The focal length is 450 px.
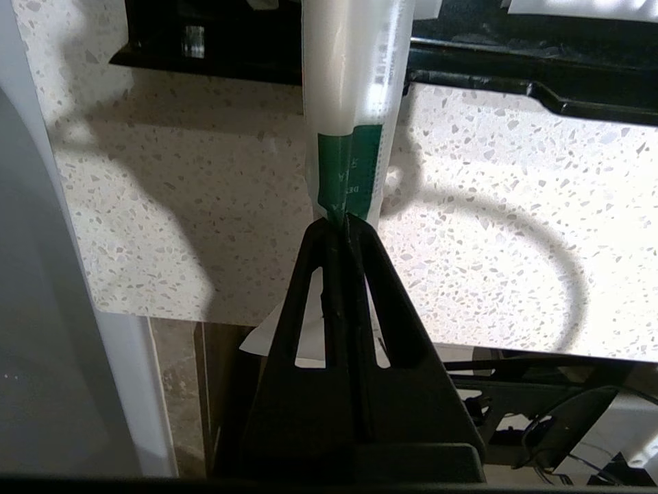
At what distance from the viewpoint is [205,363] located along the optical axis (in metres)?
0.81

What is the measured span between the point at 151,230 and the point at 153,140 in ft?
0.17

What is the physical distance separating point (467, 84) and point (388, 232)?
0.10 metres

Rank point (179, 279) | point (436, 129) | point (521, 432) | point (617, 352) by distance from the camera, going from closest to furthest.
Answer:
point (436, 129) → point (179, 279) → point (617, 352) → point (521, 432)

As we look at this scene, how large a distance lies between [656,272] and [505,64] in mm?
163

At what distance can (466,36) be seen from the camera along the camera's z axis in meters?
0.16

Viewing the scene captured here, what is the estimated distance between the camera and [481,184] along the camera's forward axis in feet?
0.69

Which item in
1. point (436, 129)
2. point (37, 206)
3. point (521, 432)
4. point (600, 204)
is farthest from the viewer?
point (37, 206)

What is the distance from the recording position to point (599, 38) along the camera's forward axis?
0.514 feet

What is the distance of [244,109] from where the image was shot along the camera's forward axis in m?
0.19

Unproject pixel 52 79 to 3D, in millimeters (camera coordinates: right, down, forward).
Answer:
(-115, -70, 179)

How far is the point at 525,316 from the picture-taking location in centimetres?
26.5

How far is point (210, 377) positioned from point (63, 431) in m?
1.03

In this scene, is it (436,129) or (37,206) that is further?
(37,206)

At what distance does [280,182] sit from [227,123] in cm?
3.6

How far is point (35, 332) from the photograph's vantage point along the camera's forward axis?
1.20 metres

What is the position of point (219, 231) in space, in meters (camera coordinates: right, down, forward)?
(-0.057, -0.008, 0.228)

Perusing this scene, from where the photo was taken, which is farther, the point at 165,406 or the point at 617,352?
the point at 165,406

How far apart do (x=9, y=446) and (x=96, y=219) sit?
1826mm

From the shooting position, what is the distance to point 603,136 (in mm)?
198

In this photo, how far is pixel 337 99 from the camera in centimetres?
11.4

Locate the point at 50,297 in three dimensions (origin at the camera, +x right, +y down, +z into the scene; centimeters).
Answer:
(-72.7, 13.2, 111.6)

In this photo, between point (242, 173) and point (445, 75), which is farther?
point (242, 173)
